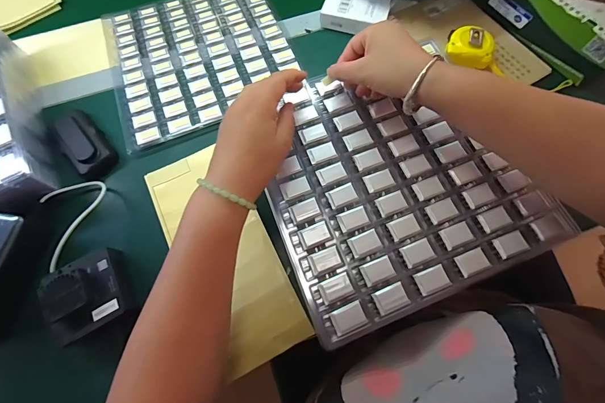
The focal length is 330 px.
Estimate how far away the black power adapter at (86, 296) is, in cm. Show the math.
Endpoints: (43, 317), (129, 276)
Physical size ≈ 10.1 cm
Size in the image = √((129 − 43)² + (317 − 276)²) = 95 px
Distance = focal length × physical size ÷ size in the image = 330 × 10.1 ÷ 95 = 35.1 cm
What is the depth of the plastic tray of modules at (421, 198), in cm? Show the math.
Endpoints: (311, 324), (564, 208)
Physical size ≈ 29.8 cm
Size in the image = √((564 − 311)² + (324 − 208)²) = 278 px
Distance = focal length × physical size ÷ size in the image = 330 × 29.8 ÷ 278 = 35.4 cm
